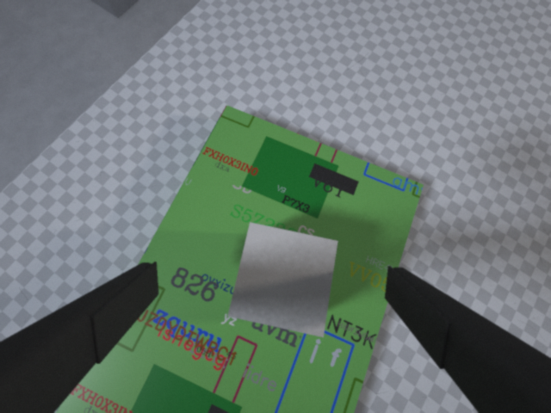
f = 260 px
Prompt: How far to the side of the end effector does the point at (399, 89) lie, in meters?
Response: right 0.115 m

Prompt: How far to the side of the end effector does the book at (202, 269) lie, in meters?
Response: left 0.046 m

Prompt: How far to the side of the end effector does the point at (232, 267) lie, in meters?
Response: left 0.027 m

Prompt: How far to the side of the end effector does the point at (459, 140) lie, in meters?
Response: right 0.162 m

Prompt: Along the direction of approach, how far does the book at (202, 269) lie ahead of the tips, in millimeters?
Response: 42 mm

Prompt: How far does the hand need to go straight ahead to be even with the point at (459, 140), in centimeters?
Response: 11.6 cm

